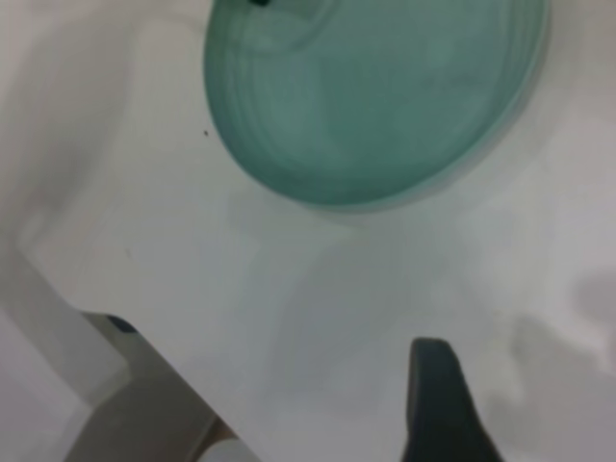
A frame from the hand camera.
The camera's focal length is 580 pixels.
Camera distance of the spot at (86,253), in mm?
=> Approx. 421mm
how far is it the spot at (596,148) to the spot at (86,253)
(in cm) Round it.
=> Approx. 33cm
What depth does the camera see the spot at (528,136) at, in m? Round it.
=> Approx. 0.30m
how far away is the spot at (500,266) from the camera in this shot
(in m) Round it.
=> Approx. 0.30m
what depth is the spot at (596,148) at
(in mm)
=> Approx. 286mm
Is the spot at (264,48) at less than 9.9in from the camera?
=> Nope
